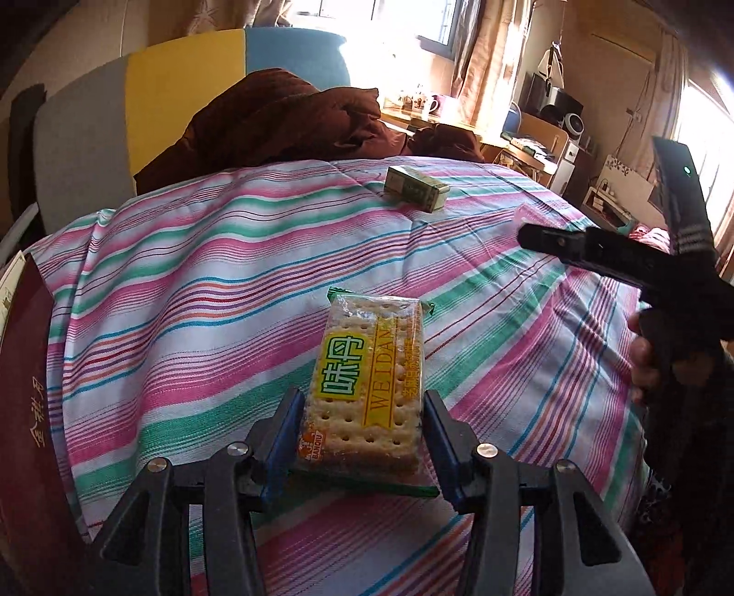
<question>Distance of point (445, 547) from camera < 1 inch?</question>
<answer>No.</answer>
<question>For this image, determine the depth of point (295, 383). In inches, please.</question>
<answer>5.1 inches.</answer>
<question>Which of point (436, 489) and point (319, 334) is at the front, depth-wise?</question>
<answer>Point (436, 489) is nearer.</answer>
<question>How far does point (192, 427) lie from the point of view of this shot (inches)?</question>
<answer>It's about 4.0 inches away.</answer>
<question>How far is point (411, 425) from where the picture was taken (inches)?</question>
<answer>It's about 3.8 inches away.</answer>
